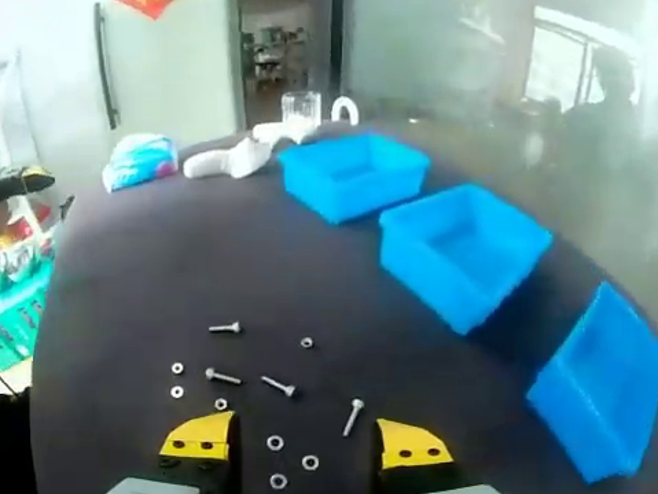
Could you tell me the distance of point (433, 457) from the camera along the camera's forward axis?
0.07 metres

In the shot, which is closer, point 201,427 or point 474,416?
point 201,427

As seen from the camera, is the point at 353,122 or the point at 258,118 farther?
the point at 258,118

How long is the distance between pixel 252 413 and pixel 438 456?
0.13 metres

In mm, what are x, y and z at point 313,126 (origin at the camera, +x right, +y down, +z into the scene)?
(-26, -227, 516)

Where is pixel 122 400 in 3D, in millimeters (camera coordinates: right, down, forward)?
(-148, 105, 148)

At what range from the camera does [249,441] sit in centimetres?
14.2

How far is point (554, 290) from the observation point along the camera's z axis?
256mm

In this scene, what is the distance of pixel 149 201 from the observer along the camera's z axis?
0.36 m

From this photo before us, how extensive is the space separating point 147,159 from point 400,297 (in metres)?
0.43

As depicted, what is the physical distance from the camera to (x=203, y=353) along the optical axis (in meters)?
0.19

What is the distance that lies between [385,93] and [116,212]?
61.0 centimetres

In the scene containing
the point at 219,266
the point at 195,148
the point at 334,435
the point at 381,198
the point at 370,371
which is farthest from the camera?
the point at 195,148

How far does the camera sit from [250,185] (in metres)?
0.39

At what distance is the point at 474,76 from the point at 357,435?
1.841 ft

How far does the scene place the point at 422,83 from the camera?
0.52 m

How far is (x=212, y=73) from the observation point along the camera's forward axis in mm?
1301
